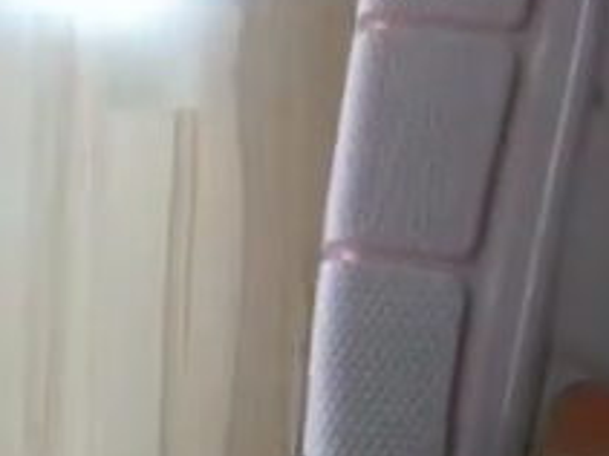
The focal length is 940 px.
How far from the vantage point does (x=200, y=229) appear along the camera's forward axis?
293mm

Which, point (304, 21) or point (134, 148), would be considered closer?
point (304, 21)

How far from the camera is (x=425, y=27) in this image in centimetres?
8.6

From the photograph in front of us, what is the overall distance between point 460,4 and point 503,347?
0.101ft

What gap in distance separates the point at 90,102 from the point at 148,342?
0.279 feet

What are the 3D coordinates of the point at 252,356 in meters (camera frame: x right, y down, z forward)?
(-0.015, 0.039, 0.277)

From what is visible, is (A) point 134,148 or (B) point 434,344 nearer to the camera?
(B) point 434,344

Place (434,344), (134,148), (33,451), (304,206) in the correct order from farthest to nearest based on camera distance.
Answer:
(33,451) > (134,148) > (304,206) > (434,344)

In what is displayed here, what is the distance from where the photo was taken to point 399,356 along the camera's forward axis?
0.084 meters

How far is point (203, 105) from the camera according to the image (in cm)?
29.2

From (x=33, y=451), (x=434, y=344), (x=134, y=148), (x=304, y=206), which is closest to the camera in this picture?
(x=434, y=344)

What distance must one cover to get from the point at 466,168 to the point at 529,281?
1.2 centimetres

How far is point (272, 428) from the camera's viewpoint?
27.2cm

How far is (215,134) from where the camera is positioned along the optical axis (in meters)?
0.288

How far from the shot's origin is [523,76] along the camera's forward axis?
85mm

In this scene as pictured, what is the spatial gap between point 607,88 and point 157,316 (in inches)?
9.28

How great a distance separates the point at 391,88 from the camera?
0.282 ft

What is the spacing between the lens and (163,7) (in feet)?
0.997

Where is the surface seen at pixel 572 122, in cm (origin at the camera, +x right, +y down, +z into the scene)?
(2.4, -0.9, 8.5)

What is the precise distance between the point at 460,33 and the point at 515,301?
24 mm

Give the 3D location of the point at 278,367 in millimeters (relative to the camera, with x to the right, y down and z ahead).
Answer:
(-7, 41, 270)

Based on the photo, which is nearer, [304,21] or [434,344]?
[434,344]
